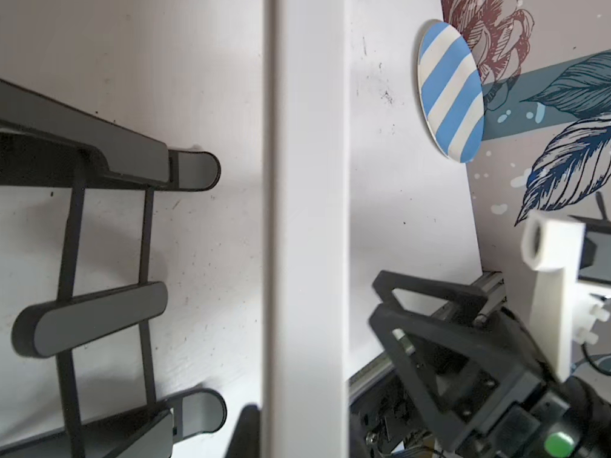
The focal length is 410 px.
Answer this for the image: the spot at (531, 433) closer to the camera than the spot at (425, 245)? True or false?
true
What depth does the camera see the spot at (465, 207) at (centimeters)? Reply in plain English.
The camera is 65.3 centimeters from the spot at (465, 207).
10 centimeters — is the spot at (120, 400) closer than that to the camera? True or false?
false
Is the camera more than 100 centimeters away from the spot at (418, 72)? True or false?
false
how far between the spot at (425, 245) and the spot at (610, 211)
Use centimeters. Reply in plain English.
Estimated: 28.4 centimeters.
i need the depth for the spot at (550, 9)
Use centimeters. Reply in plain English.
It's 58.7 centimeters away.
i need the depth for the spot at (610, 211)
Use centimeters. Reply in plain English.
59.6 centimeters or so.
